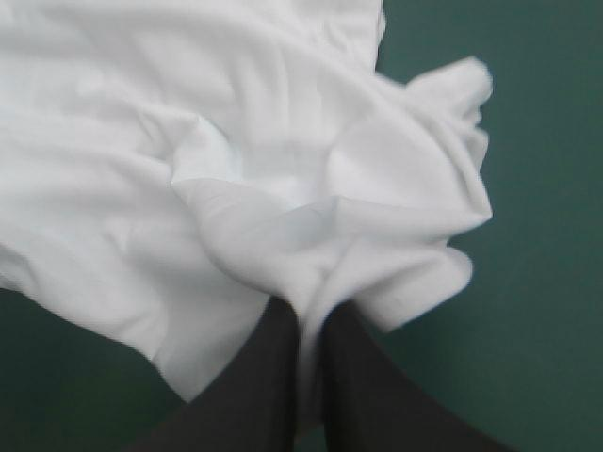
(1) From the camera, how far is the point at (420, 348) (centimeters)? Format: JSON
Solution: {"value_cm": 25}
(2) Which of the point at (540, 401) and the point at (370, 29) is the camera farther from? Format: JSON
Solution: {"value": "point at (370, 29)"}
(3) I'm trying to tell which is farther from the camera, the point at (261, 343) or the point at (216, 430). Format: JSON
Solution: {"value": "point at (261, 343)"}
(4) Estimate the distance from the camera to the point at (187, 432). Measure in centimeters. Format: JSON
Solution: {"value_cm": 6}
